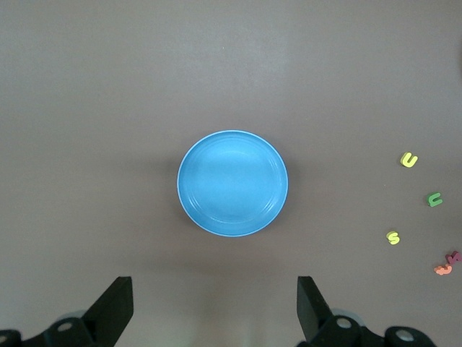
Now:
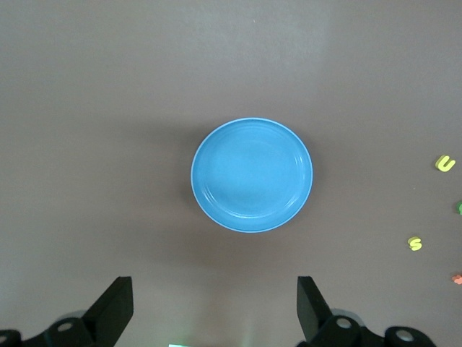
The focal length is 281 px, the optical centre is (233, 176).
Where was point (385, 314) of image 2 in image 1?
[375, 311]
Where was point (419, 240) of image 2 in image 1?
[396, 234]
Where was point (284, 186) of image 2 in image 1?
[263, 191]
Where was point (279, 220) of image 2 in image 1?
[261, 223]
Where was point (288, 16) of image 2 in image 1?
[252, 42]
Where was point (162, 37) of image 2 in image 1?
[144, 67]
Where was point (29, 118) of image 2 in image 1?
[32, 145]
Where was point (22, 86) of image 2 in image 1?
[25, 117]
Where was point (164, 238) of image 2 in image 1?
[158, 248]
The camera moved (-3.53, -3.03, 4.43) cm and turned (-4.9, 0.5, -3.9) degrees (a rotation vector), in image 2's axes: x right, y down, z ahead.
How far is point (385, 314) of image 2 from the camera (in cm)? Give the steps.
Same point in image 1: (375, 311)
Lens distortion: small
Without the rotation = (375, 311) rotated by (4.9, -0.5, 3.9) degrees = (358, 291)
Shift in x = 358 - 385 = -27 px
Pixels from centre = 358 - 233 = 125 px
Depth = (focal length · move right - pixels from centre · move ahead) / shift = (281 · (-3.53) - 125 · 4.43) / (-27) = (-991.93 - 553.75) / (-27) = -1545.68 / (-27) = 57.2 cm
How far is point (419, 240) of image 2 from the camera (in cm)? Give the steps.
Same point in image 1: (396, 234)
Lens distortion: small
Without the rotation = (396, 234) rotated by (4.9, -0.5, 3.9) degrees = (387, 220)
Shift in x = 387 - 419 = -32 px
Pixels from centre = 387 - 233 = 154 px
Depth = (focal length · move right - pixels from centre · move ahead) / shift = (281 · (-3.53) - 154 · 4.43) / (-32) = (-991.93 - 682.22) / (-32) = -1674.15 / (-32) = 52.3 cm
